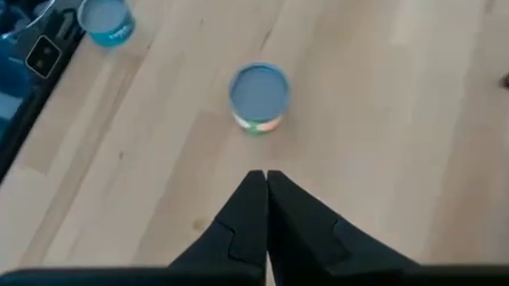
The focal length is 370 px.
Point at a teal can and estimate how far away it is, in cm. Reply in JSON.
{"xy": [107, 21], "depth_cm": 46.6}
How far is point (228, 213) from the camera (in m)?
0.08
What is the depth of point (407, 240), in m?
0.38
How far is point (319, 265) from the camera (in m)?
0.06
